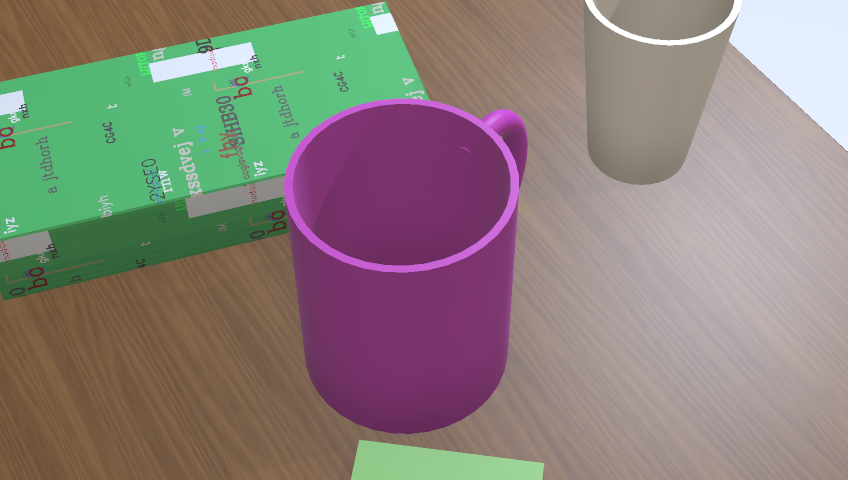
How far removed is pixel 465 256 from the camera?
470 mm

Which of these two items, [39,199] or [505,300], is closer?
[505,300]

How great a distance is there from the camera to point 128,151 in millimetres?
590

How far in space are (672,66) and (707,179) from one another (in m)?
0.086

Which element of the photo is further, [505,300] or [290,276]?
[290,276]

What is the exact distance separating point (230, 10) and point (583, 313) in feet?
0.838

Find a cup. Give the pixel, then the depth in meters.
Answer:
[650,80], 0.568 meters

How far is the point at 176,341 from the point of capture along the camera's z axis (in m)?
0.573

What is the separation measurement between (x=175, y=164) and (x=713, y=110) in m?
0.255

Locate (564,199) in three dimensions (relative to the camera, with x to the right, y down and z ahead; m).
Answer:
(0.063, -0.018, 0.622)

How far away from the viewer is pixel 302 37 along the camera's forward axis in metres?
0.636

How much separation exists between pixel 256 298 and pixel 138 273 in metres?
0.054

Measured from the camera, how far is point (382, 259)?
586 mm

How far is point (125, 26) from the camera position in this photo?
699 millimetres

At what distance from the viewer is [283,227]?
0.605 m

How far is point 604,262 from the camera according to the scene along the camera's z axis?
59.8 cm

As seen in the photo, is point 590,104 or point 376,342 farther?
point 590,104

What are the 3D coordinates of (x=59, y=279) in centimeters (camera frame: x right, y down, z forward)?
(-15.5, 1.7, 58.7)
